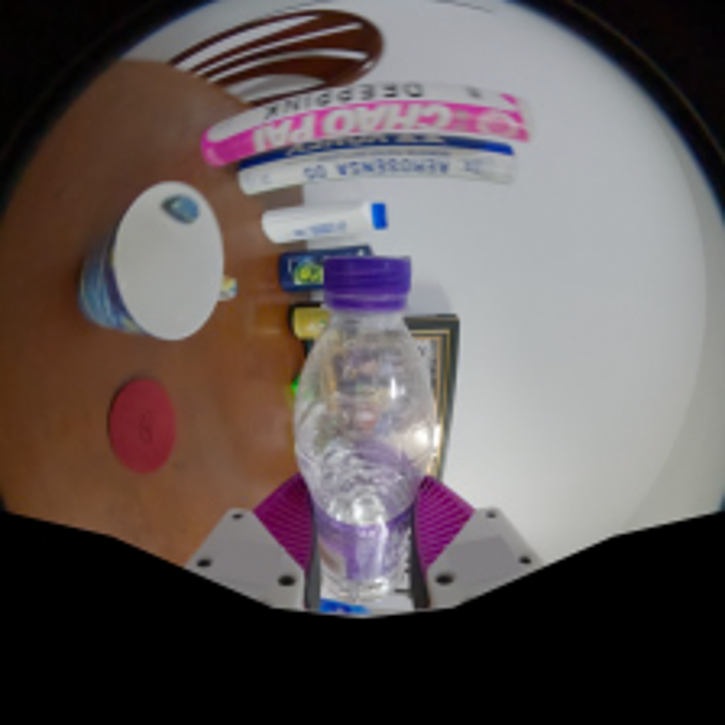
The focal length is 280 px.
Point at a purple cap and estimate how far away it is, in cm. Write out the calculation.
Location: (367, 276)
Endpoints: (367, 257), (367, 309)
Apparent size = 309 − 257 = 52 px
Physical size ≈ 1.7 cm
Depth = focal length × physical size / apparent size = 280 × 1.7 / 52 = 9.2 cm
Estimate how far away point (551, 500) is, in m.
0.825
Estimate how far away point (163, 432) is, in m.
0.223
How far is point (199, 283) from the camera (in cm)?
16.1
